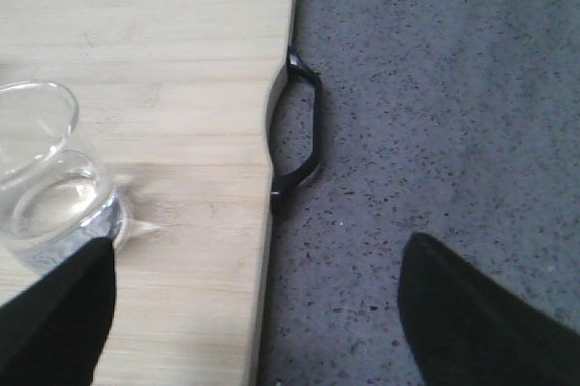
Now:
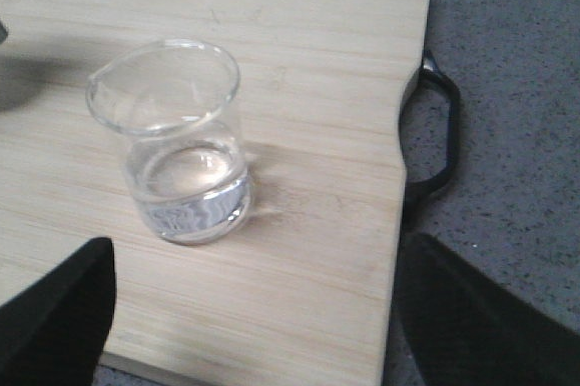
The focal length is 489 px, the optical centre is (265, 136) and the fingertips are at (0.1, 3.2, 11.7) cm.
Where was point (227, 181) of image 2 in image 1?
[95, 207]
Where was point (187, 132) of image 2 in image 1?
[41, 169]
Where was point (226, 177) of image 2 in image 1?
[93, 203]
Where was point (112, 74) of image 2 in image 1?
out of view
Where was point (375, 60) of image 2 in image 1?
[243, 63]
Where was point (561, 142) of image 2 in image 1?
[414, 114]
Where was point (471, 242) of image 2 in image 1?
[337, 221]
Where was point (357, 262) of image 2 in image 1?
[228, 262]
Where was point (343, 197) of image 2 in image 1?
[215, 202]
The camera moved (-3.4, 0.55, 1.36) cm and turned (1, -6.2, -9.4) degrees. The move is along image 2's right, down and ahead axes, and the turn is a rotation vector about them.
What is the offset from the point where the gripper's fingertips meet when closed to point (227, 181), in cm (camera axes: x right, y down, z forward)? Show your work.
Same point in image 1: (95, 207)
Lens distortion: small
With the camera's turn undone = (95, 207) rotated by (-1, 6.2, 9.4) degrees = (142, 190)
Disparity in x = 142 - 227 = -85 px
Pixels from centre = 142 - 265 = -123 px
Depth = (focal length * move right - pixels from centre * move ahead) / disparity = (489 * (-3.4) - (-123) * 1.36) / (-85) = (-1662.6 - (-167.28)) / (-85) = -1495.32 / (-85) = 17.6 cm
Right of the camera = (x - centre x) * depth / focal length = (227 - 265) * 17.6 / 489 = -1.4 cm
Down from the camera = (y - centre y) * depth / focal length = (181 - 136) * 17.6 / 489 = 1.6 cm
From the fingertips = (right, down, depth) - fingertips = (-1.4, 1.6, 17.6) - (0.1, 3.2, 11.7) = (-1.5, -1.6, 5.9) cm
Is that point where the fingertips would close? no
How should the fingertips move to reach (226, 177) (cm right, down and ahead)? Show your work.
Same point in image 1: (93, 203)
Lens distortion: small
With the camera's turn undone = (93, 203) rotated by (-1, 6.2, 9.4) degrees = (141, 185)
Disparity in x = 141 - 226 = -85 px
Pixels from centre = 141 - 265 = -124 px
Depth = (focal length * move right - pixels from centre * move ahead) / disparity = (489 * (-3.4) - (-124) * 1.36) / (-85) = (-1662.6 - (-168.64)) / (-85) = -1493.96 / (-85) = 17.6 cm
Right of the camera = (x - centre x) * depth / focal length = (226 - 265) * 17.6 / 489 = -1.4 cm
Down from the camera = (y - centre y) * depth / focal length = (177 - 136) * 17.6 / 489 = 1.5 cm
From the fingertips = (right, down, depth) - fingertips = (-1.4, 1.5, 17.6) - (0.1, 3.2, 11.7) = (-1.5, -1.7, 5.9) cm
Is that point where the fingertips would close? no
